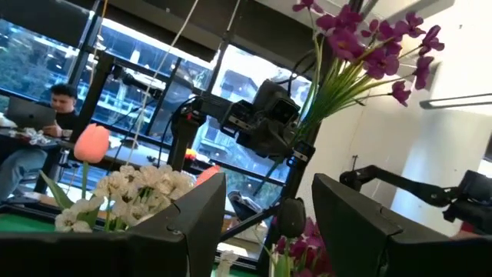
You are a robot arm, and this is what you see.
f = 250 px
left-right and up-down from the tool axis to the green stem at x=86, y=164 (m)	left 0.206, down 0.072
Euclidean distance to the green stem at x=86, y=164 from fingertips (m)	0.278
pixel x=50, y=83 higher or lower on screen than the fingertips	higher
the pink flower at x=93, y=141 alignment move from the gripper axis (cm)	left 19.7, down 4.7
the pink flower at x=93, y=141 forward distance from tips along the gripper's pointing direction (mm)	181
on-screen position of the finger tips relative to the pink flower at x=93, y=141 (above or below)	below
